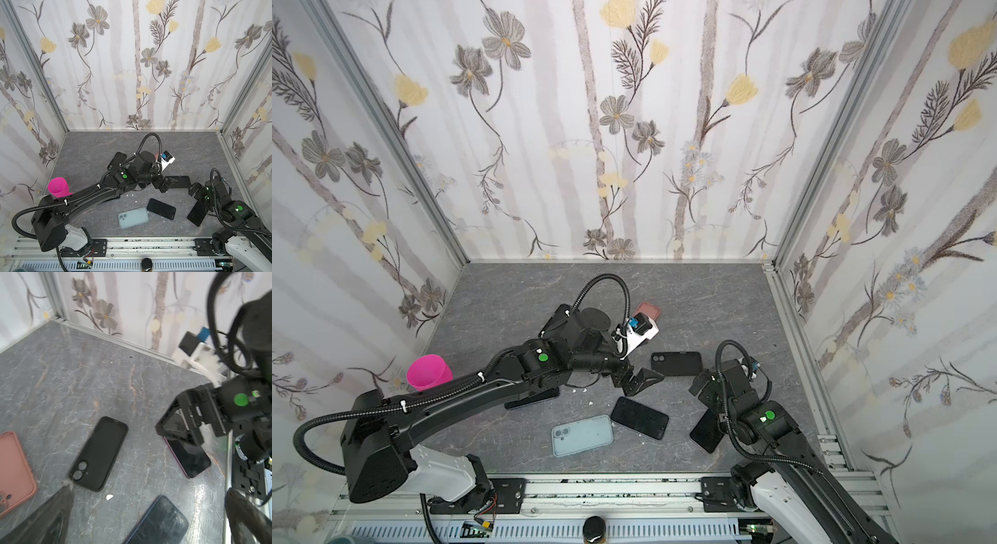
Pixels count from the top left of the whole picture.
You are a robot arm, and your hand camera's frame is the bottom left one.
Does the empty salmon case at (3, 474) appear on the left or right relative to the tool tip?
Left

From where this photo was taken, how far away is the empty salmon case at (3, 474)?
0.292 m

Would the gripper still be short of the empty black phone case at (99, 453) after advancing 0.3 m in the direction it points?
No

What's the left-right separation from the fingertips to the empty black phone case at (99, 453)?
Left 0.107 m

